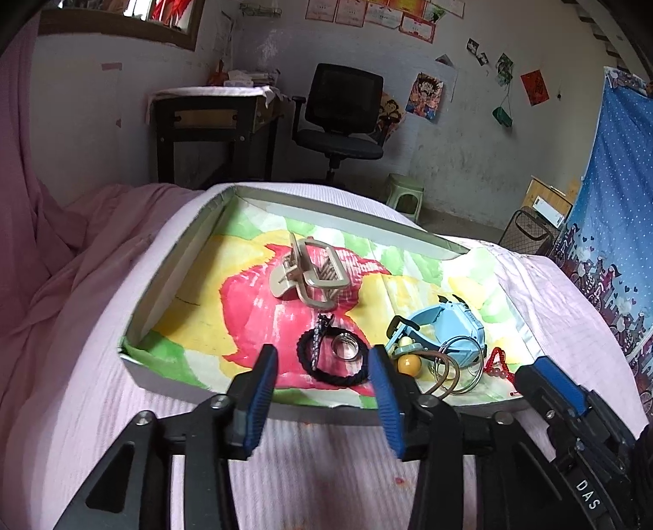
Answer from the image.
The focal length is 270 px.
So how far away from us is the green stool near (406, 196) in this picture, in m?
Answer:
Looks like 1.701m.
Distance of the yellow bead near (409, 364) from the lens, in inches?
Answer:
The depth is 6.6in.
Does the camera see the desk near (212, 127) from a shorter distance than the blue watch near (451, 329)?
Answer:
No.
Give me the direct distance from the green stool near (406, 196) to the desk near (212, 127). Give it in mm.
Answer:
About 1326mm.
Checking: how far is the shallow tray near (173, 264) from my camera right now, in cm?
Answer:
17.2cm from the camera.
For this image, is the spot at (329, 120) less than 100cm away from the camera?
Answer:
No.
